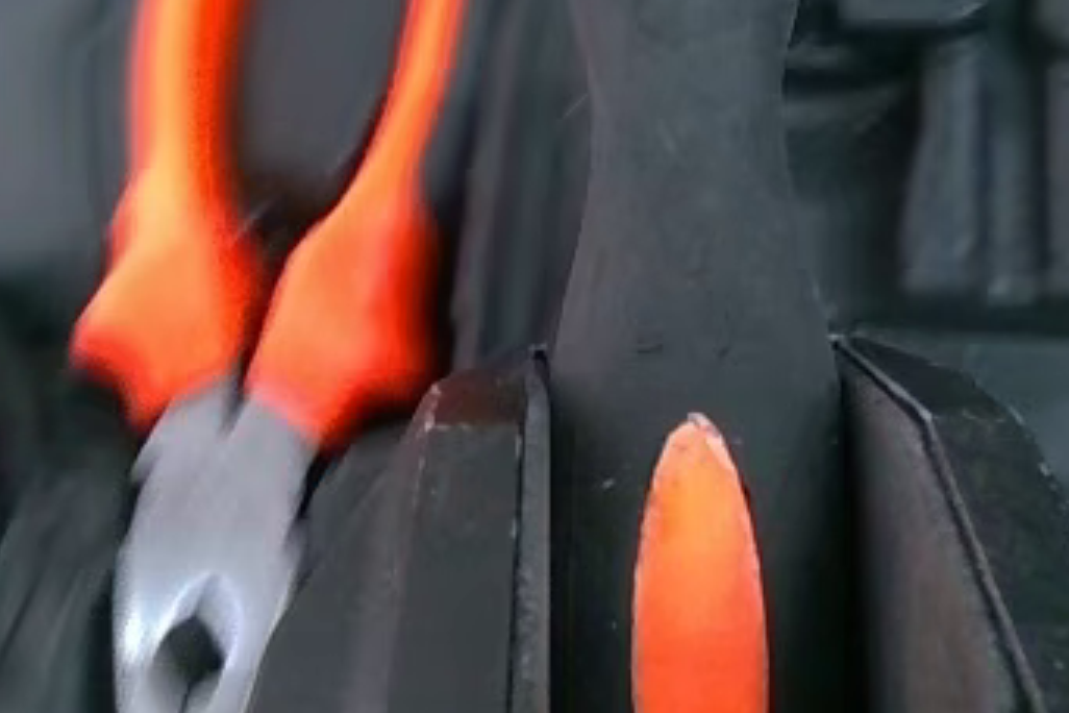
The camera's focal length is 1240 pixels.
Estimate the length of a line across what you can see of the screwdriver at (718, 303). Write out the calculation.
Real size ≈ 1.8 cm
Endpoints: (564, 303), (817, 303)
Apparent size = 817 − 564 = 253 px
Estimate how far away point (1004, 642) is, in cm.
6.2
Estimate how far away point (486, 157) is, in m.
0.146
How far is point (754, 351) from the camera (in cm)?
8.4
